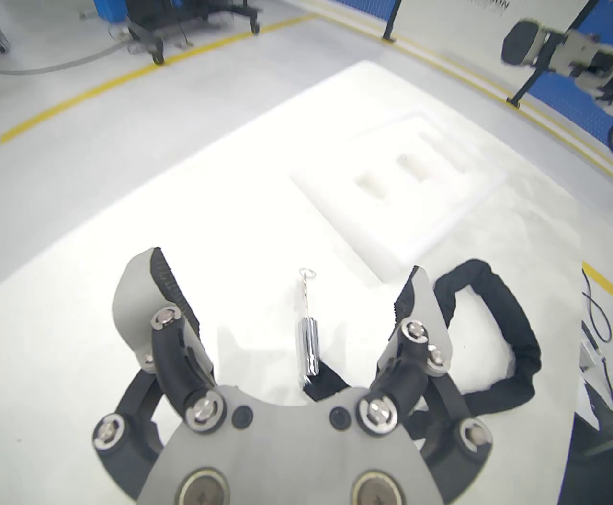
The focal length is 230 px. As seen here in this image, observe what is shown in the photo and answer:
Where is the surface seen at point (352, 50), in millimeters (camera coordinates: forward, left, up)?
(2038, -550, 1930)

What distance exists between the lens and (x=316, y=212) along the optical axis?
0.987ft

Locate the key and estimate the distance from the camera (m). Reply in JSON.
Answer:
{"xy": [305, 291], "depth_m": 0.246}

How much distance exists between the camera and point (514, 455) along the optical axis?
20.7 centimetres

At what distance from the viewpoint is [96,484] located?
0.15 meters

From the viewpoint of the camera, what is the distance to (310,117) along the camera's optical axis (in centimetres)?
39.4

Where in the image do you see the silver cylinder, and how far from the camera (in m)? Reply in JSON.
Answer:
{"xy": [310, 347], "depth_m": 0.215}

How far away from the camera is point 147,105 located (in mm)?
1283

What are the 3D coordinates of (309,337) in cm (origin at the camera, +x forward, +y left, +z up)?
(21.9, -1.5, -7.7)

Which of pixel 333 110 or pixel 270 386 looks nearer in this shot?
pixel 270 386

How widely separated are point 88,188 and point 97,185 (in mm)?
40

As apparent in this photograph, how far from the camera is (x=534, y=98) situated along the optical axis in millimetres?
2086

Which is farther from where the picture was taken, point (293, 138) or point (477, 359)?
point (293, 138)

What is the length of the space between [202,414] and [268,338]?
0.17 meters

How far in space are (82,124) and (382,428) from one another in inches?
69.82

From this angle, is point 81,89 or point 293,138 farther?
point 81,89

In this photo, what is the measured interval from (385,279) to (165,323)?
0.24 meters

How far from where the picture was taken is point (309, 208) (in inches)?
11.91

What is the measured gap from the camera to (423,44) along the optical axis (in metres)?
2.19
